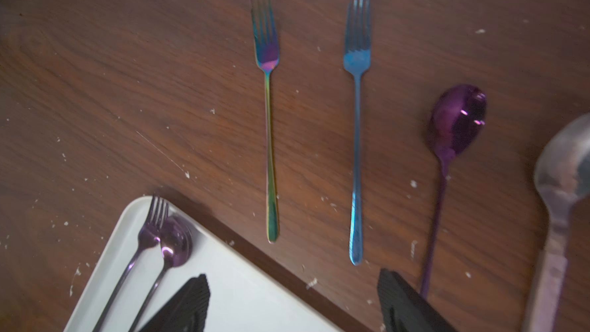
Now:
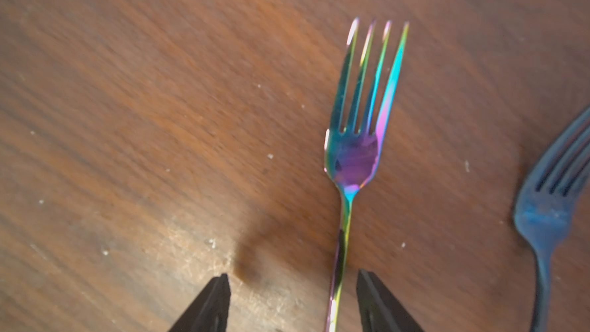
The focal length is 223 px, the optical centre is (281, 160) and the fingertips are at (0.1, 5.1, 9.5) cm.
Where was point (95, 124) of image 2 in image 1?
[162, 71]
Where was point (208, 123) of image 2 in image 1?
[207, 59]
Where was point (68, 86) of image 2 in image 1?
[152, 58]
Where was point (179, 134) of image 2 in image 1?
[196, 67]
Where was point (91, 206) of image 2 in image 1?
[161, 107]
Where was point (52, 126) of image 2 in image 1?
[145, 77]
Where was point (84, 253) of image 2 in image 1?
[158, 129]
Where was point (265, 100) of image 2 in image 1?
[229, 43]
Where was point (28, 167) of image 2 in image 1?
[136, 96]
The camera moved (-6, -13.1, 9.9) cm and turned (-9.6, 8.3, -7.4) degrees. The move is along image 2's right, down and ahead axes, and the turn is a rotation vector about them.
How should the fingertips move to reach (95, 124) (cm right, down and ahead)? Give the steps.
In image 1: (162, 71)
Lens distortion: small, but non-square pixels can throw off triangulation
Estimated depth: about 10.5 cm
Right of the camera = (x - centre x) * depth / focal length = (95 - 281) * 10.5 / 223 = -8.8 cm
Down from the camera = (y - centre y) * depth / focal length = (124 - 160) * 10.5 / 223 = -1.7 cm
From the fingertips = (right, down, depth) - fingertips = (-8.8, -1.7, 10.5) - (0.1, 5.1, 9.5) = (-8.9, -6.8, 1.0) cm
Between the fingers? no
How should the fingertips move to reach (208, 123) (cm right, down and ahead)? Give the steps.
In image 1: (207, 59)
Lens distortion: small, but non-square pixels can throw off triangulation
Estimated depth: about 10.2 cm
Right of the camera = (x - centre x) * depth / focal length = (208 - 281) * 10.2 / 223 = -3.3 cm
Down from the camera = (y - centre y) * depth / focal length = (123 - 160) * 10.2 / 223 = -1.7 cm
From the fingertips = (right, down, depth) - fingertips = (-3.3, -1.7, 10.2) - (0.1, 5.1, 9.5) = (-3.4, -6.8, 0.7) cm
Between the fingers? no
